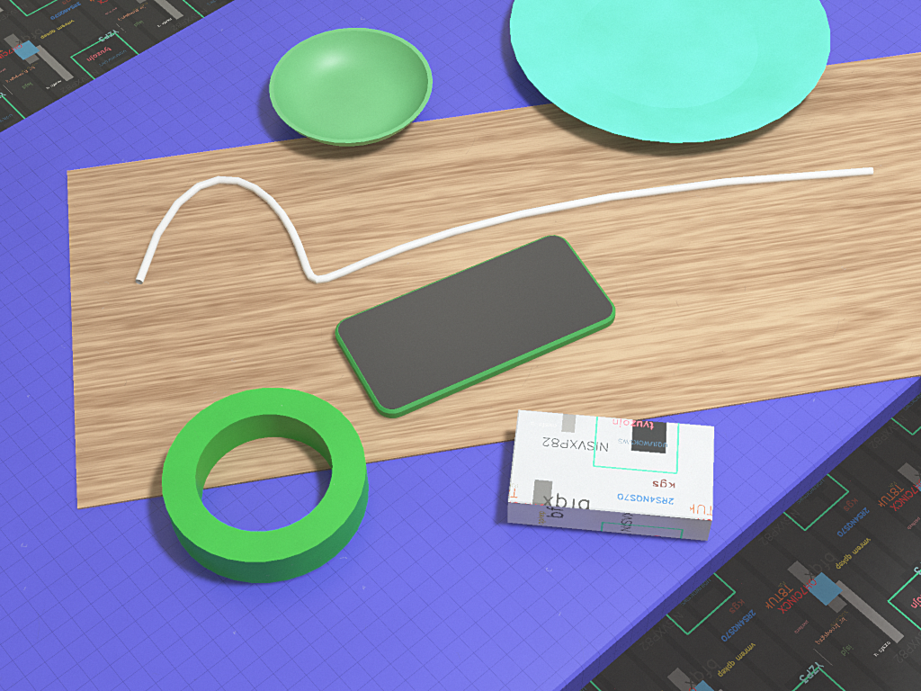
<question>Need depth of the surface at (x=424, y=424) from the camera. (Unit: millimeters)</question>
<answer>887</answer>
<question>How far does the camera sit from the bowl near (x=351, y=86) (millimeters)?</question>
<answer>1048</answer>
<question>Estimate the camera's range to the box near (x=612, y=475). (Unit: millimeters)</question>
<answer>837</answer>
